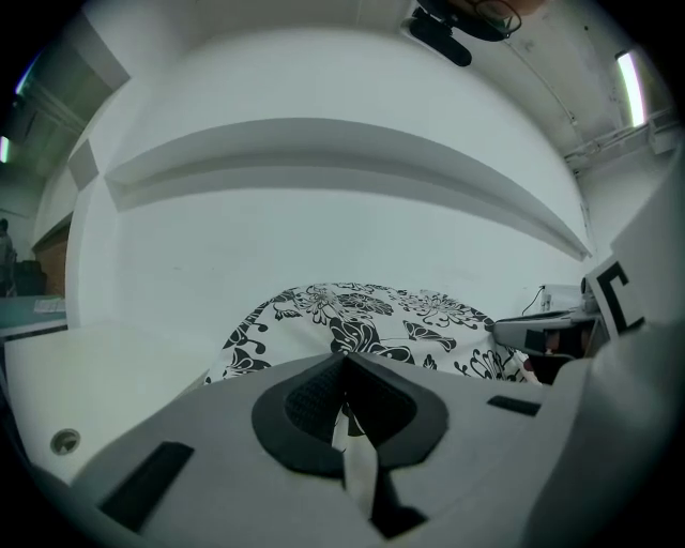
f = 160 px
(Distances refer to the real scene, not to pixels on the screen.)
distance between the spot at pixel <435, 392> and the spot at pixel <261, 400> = 2.9 inches
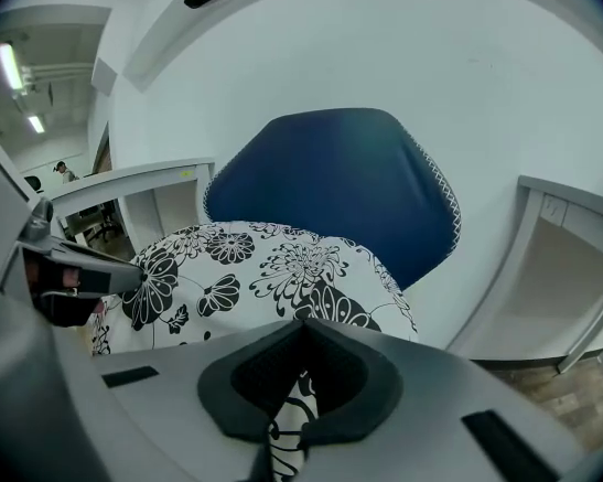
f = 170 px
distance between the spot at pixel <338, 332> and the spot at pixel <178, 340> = 5.7 inches
